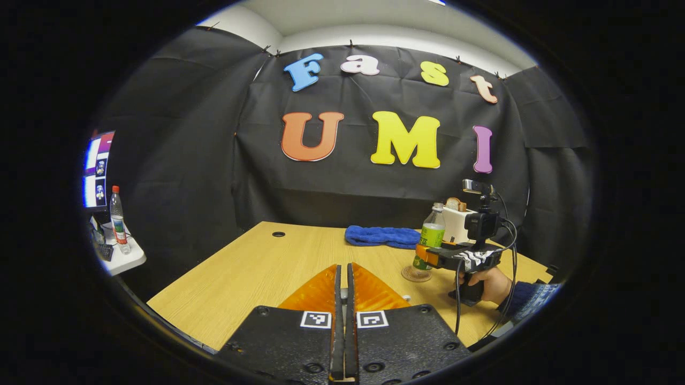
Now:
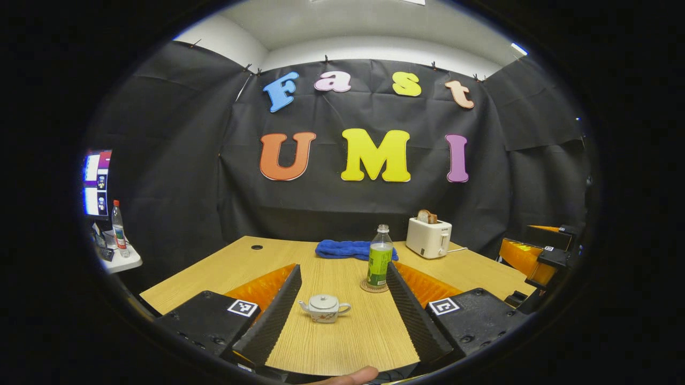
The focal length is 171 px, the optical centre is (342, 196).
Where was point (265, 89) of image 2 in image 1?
[286, 68]
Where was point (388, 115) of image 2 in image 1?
[418, 101]
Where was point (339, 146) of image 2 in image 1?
[368, 127]
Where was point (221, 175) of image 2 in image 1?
[236, 155]
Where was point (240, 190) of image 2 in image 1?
[258, 171]
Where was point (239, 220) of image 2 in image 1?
[255, 204]
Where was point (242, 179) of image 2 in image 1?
[261, 160]
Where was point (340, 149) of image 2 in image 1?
[370, 131]
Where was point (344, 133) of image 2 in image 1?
[375, 115]
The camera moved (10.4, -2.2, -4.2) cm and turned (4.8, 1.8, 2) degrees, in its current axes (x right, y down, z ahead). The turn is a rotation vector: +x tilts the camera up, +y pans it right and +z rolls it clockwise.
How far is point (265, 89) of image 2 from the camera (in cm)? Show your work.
Match in image 1: (286, 68)
Lens distortion: too large to triangulate
Estimated depth ~ 84.3 cm
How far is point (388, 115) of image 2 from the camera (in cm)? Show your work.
Match in image 1: (418, 101)
Lens distortion: too large to triangulate
Estimated depth ~ 77.9 cm
